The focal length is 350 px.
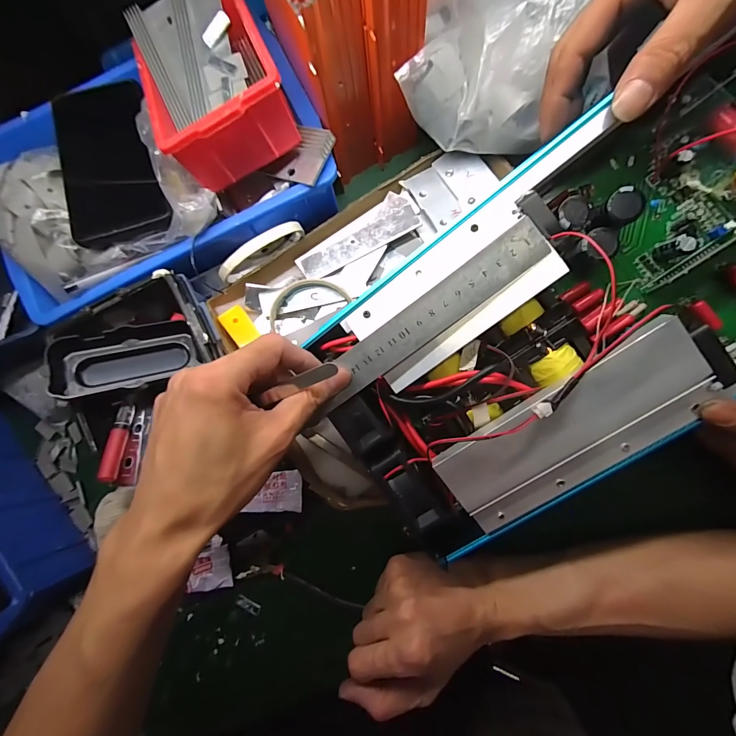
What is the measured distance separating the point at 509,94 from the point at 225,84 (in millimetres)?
221

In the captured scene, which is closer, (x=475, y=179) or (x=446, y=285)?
(x=446, y=285)

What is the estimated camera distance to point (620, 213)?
0.216 meters

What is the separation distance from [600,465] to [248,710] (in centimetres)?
35.5

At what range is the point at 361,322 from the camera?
0.248 m

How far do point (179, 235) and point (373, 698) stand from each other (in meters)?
0.376

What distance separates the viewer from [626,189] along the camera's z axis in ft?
0.702

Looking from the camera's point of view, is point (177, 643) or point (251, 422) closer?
point (251, 422)

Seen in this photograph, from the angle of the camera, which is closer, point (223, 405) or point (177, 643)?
point (223, 405)

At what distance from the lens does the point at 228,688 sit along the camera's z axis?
0.303 metres

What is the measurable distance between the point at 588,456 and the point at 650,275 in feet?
0.449

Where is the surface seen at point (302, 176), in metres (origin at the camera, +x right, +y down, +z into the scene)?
(-0.055, -0.159, 0.290)

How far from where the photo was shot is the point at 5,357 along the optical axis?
1.093 feet

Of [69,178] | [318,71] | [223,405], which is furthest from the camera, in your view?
[69,178]

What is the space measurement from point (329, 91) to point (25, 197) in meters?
0.256

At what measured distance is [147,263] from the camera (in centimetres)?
29.4

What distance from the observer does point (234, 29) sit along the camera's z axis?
269 mm

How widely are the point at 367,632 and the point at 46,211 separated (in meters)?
0.411

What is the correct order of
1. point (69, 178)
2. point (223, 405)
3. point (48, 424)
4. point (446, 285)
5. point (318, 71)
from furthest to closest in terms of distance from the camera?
1. point (48, 424)
2. point (69, 178)
3. point (318, 71)
4. point (446, 285)
5. point (223, 405)

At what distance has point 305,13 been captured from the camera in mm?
217

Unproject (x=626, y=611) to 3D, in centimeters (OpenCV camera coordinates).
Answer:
(18.7, 17.6, 25.3)

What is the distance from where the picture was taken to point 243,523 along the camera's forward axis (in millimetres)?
330

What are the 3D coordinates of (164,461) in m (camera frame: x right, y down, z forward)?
(-0.100, 0.046, 0.172)
